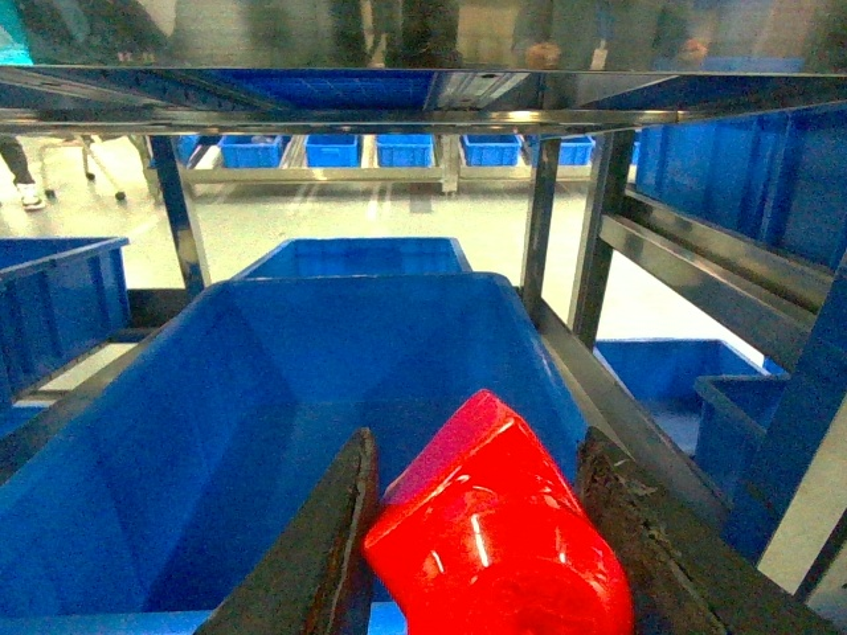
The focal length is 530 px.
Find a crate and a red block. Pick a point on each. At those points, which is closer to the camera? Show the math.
Crate: pixel (240, 423), depth ≈ 61.1 cm
Red block: pixel (496, 543), depth ≈ 7.0 cm
Comparison: 7.0 < 61.1
Answer: red block
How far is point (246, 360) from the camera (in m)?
0.622
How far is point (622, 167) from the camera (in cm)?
90.4
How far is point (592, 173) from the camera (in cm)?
94.9
